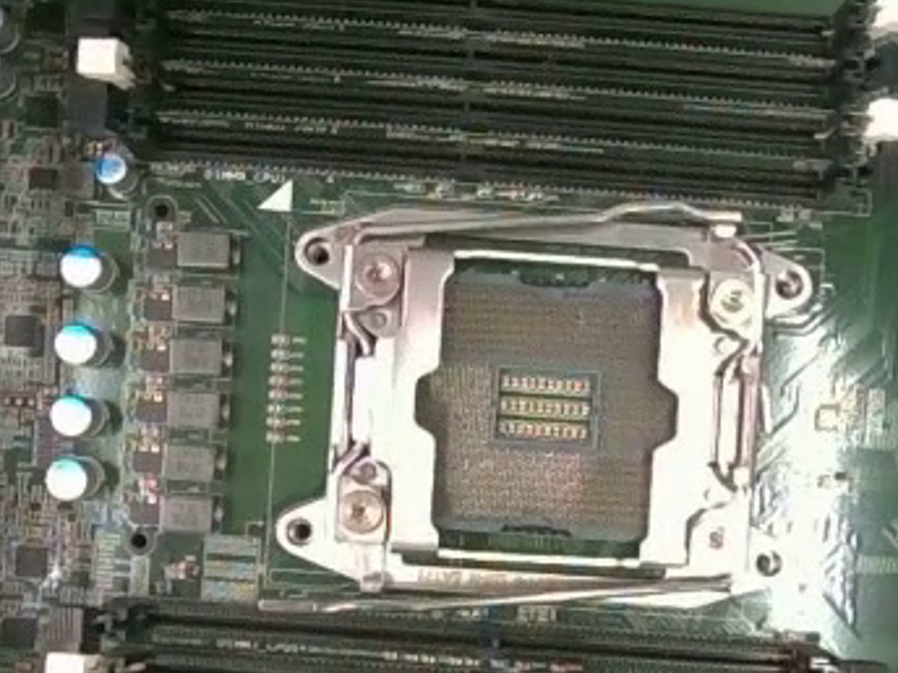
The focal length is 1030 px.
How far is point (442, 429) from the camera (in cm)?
20.5
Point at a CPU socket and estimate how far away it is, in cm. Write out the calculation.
Location: (549, 382)
Opposite edges: (544, 217), (544, 590)
Apparent size = 590 - 217 = 373 px
Actual size ≈ 7.5 cm
Distance from the camera = focal length * actual size / apparent size = 1030 * 7.5 / 373 = 20.7 cm
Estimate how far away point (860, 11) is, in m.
0.197
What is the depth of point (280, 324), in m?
0.208
